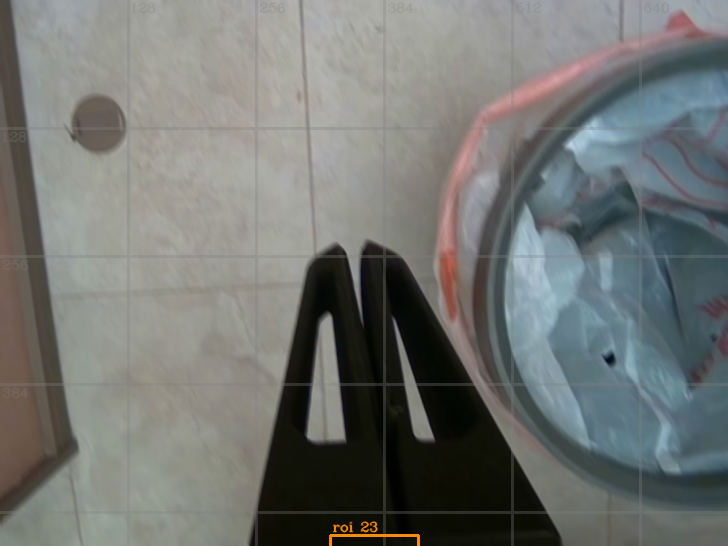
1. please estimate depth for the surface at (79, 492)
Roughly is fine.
The surface at (79, 492) sits 661 millimeters from the camera.
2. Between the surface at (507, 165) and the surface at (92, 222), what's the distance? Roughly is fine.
Between the surface at (507, 165) and the surface at (92, 222), the distance is 478 millimeters.
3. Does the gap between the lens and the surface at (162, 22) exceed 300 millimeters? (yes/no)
Yes
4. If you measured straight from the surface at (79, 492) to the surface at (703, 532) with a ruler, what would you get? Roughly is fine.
From the surface at (79, 492) to the surface at (703, 532) it is 724 millimeters.
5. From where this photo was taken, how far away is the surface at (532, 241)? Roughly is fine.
The distance from the camera to the surface at (532, 241) is 357 millimeters.
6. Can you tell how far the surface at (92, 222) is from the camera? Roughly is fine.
Looking through the camera, the surface at (92, 222) is about 618 millimeters away.
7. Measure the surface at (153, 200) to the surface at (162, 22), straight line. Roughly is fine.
Straight-line distance, the surface at (153, 200) to the surface at (162, 22): 184 millimeters.
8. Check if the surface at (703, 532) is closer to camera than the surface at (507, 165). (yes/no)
No
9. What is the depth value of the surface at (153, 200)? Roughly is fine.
The surface at (153, 200) sits 615 millimeters from the camera.
